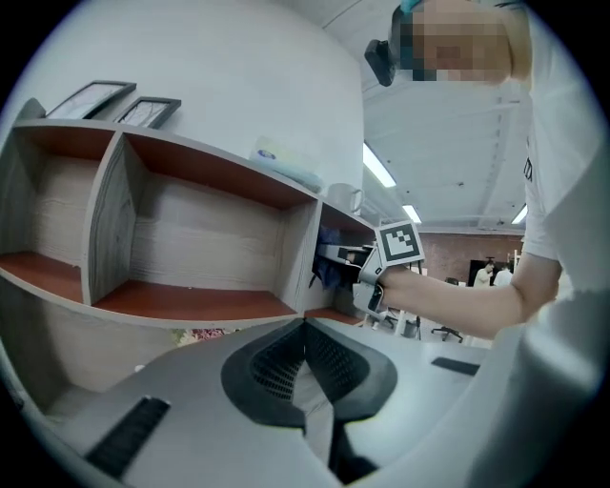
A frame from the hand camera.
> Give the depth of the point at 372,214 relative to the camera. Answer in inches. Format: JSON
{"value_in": 17.1}
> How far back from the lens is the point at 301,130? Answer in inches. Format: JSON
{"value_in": 14.7}
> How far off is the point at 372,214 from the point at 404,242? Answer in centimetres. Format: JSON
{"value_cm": 26.6}
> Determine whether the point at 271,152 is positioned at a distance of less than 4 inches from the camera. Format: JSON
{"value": false}
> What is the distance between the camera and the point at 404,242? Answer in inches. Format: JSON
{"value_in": 7.6}
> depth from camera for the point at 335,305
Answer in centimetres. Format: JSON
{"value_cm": 47.9}
